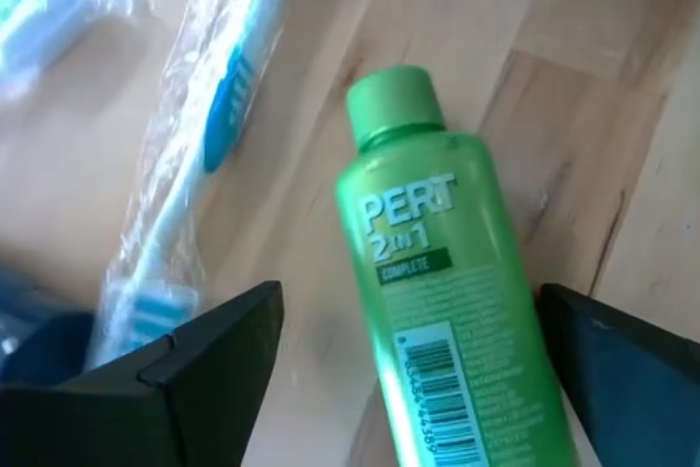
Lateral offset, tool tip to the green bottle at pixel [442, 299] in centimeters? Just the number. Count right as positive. 0.4
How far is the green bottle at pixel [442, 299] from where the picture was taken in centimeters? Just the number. 8.6
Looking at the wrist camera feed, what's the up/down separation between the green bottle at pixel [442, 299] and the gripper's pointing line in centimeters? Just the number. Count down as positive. -1.4
